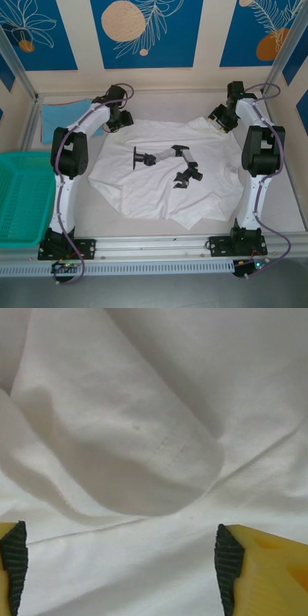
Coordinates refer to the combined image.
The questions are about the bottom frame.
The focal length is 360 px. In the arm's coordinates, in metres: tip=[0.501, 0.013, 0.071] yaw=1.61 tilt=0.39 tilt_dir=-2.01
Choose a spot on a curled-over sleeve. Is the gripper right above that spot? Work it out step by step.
Curled-over sleeve: at (118, 422)
Spot straight below the gripper: (165, 466)
Error right in the image ≈ -0.019 m
Error up in the image ≈ 0.016 m
Image right, in the arm's axes = (cos(yaw), sin(yaw)) = (cos(1.61), sin(1.61)) = (-0.039, 0.999)
Image up, in the arm's axes = (-sin(yaw), cos(yaw)) = (-0.999, -0.039)
Move = error right × image right + error up × image up = -0.019 × (-0.039, 0.999) + 0.016 × (-0.999, -0.039) = (-0.015, -0.020) m
New position = tip + move = (0.501, 0.013) + (-0.015, -0.020) = (0.486, -0.007) m
Distance to move = √((-0.015)² + (-0.020)²) = 0.025 m
Lined up (within 0.02 m)? 0.025 ≥ 0.02, so no
